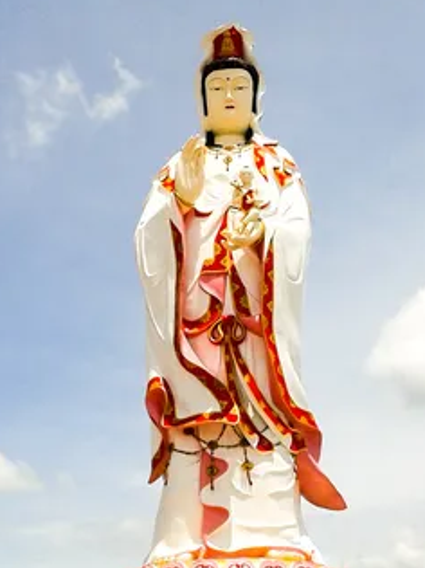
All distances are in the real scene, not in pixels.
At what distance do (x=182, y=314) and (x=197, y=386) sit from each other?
1.20m

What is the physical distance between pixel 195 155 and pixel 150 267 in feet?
6.08

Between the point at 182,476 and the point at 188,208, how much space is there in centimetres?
418

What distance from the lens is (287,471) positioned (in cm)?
1537

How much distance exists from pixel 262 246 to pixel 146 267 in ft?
6.00

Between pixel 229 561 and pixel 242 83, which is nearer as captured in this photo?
pixel 229 561

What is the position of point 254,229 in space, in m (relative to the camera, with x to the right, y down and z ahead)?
(0.64, -0.82, 15.97)

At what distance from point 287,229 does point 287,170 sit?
1293mm

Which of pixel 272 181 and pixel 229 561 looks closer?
pixel 229 561

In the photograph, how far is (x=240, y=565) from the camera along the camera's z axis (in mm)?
13975

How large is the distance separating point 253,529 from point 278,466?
1.04 m

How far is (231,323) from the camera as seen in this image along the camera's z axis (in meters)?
15.8

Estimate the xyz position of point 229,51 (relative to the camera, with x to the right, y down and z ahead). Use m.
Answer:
(0.29, -3.86, 17.67)

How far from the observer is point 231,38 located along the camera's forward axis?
1770 centimetres

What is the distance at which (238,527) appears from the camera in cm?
1480

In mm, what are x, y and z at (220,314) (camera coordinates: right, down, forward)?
(123, 464, 15792)

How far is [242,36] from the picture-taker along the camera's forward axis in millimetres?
17736

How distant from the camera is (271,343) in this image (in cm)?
1560

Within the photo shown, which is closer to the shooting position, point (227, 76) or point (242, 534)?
point (242, 534)

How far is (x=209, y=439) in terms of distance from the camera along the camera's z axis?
50.5ft

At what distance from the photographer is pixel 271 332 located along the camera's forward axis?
51.3 ft
